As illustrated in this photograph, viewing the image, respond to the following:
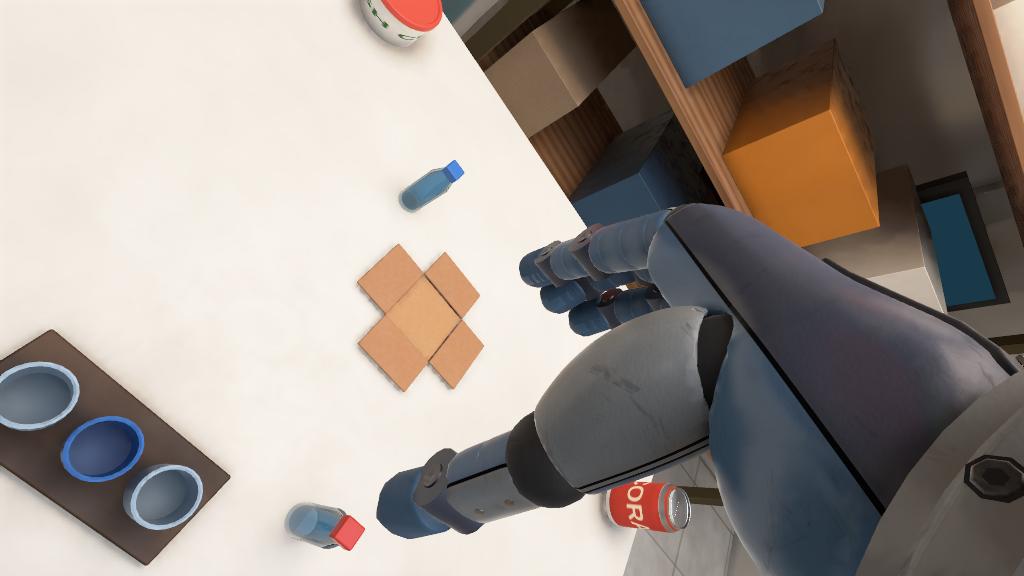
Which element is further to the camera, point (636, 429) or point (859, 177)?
point (859, 177)

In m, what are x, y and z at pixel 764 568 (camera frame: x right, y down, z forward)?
(0.033, 0.036, 0.062)

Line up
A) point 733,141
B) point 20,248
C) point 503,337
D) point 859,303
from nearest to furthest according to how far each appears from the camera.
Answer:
point 859,303 → point 20,248 → point 503,337 → point 733,141

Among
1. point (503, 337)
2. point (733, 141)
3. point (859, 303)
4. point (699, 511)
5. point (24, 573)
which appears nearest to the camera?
point (859, 303)

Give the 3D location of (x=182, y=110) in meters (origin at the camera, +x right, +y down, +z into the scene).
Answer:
(-0.323, -0.174, 0.474)

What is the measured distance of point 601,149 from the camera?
71.14 inches

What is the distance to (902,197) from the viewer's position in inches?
54.98

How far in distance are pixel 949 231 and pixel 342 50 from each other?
6.003 ft

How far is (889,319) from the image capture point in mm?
61

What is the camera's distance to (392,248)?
60.3 cm

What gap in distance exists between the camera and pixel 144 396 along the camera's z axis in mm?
403

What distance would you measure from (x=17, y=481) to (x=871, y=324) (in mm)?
504

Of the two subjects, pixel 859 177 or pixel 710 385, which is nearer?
pixel 710 385

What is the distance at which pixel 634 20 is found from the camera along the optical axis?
3.402 ft

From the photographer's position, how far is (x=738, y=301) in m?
0.078

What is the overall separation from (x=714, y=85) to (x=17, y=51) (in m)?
1.363

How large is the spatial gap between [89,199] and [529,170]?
0.585 meters

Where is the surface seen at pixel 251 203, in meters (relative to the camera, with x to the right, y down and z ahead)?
(-0.269, -0.087, 0.498)

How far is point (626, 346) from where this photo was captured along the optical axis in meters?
0.081

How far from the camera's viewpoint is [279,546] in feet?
1.458

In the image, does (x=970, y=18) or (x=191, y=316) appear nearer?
(x=191, y=316)

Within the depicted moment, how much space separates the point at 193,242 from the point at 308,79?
247 millimetres

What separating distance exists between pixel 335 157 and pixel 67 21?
0.249m
